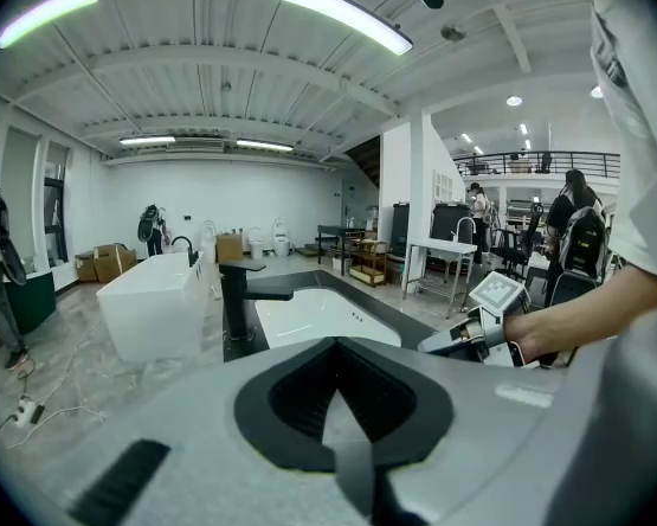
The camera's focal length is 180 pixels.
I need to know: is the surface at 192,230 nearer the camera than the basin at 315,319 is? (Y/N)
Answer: N
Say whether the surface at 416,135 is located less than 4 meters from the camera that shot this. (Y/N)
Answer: Y
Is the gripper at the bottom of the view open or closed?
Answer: It's hard to tell from this view, because the black part in the foreground doesn't clearly show two separate fingertips.
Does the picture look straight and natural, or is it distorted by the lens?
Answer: It is distorted by a wide-angle lens, which makes straight lines such as the ceiling beams look curved.
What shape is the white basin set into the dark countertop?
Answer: It is roughly rectangular with rounded corners.
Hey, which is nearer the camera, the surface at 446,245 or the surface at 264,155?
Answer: The surface at 446,245
